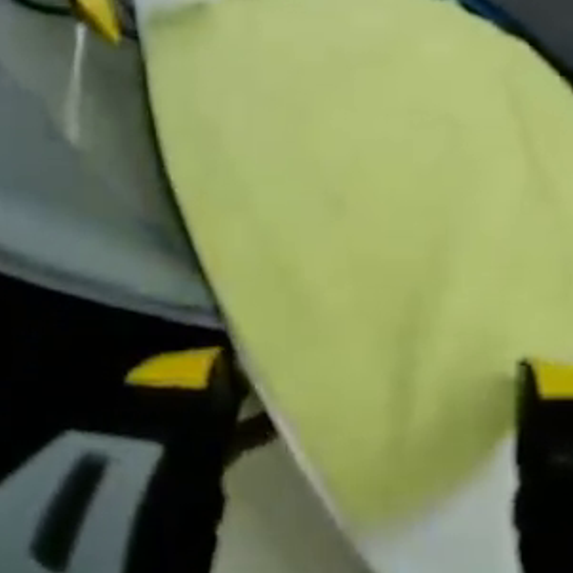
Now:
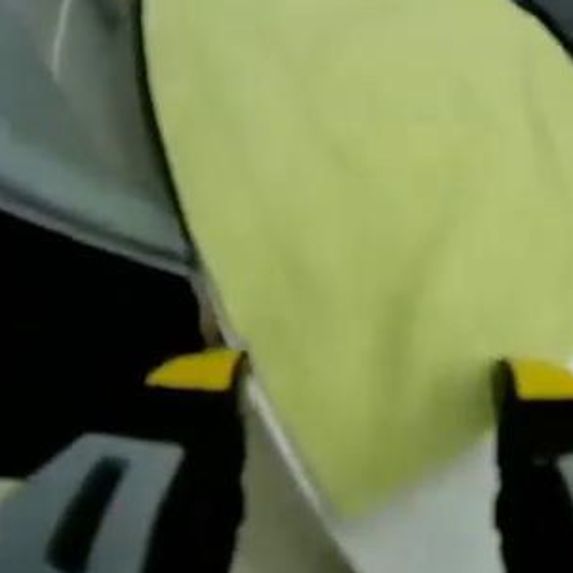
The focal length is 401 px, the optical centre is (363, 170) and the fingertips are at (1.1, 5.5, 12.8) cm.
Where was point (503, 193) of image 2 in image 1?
[501, 219]
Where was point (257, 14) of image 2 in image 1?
[255, 71]
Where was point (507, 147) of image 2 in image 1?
[501, 175]
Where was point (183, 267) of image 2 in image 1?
[210, 318]
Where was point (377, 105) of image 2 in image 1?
[373, 150]
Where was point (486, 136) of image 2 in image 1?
[480, 167]
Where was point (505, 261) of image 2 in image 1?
[507, 281]
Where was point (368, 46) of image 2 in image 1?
[360, 94]
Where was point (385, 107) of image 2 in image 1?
[380, 151]
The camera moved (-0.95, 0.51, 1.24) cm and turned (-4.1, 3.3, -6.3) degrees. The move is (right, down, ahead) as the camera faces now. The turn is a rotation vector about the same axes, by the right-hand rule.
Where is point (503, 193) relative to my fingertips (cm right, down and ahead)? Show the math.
Same point in image 1: (501, 219)
Lens distortion: small
Corrected for the turn = (501, 219) rotated by (4.1, -3.3, 6.3) degrees = (470, 203)
Disparity in x = 470 - 503 = -33 px
Pixels from centre = 470 - 363 = 107 px
Depth = (focal length * move right - pixels from centre * move ahead) / disparity = (401 * (-0.95) - 107 * 1.24) / (-33) = (-380.95 - 132.68) / (-33) = -513.63 / (-33) = 15.6 cm
Right of the camera: about 5.7 cm
Down from the camera: about 0.9 cm
Offset = (right, down, depth) - fingertips = (5.7, 0.9, 15.6) - (1.1, 5.5, 12.8) = (4.6, -4.6, 2.8) cm
Would closing now pinch that exact spot? no
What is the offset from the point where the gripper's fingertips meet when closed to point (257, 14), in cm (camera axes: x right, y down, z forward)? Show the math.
Same point in image 1: (255, 71)
Lens distortion: too large to triangulate
Depth: about 21.4 cm
Right of the camera: about -6.1 cm
Down from the camera: about -9.1 cm
Offset = (right, down, depth) - fingertips = (-6.1, -9.1, 21.4) - (1.1, 5.5, 12.8) = (-7.2, -14.6, 8.6) cm
Would closing now pinch that exact spot? no
